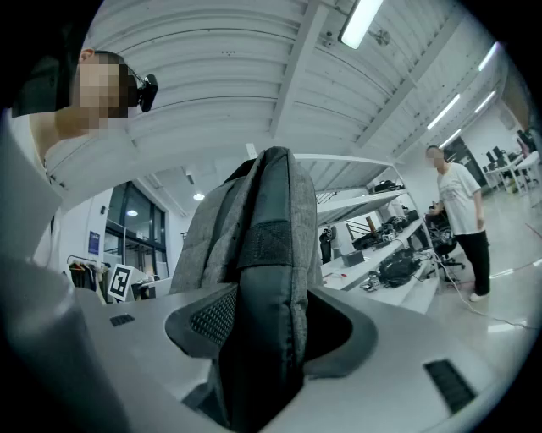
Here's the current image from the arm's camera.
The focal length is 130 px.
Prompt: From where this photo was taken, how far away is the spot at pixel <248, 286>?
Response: Its depth is about 9.3 cm.

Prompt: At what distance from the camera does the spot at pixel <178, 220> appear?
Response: Looks like 433.2 cm.

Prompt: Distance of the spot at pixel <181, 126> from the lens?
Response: Depth: 109.4 cm.

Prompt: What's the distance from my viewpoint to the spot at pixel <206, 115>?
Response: I'd estimate 111.1 cm.

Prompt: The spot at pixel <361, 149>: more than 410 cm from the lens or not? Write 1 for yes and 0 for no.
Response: 0

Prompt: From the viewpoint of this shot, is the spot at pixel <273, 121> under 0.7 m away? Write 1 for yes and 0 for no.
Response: 0

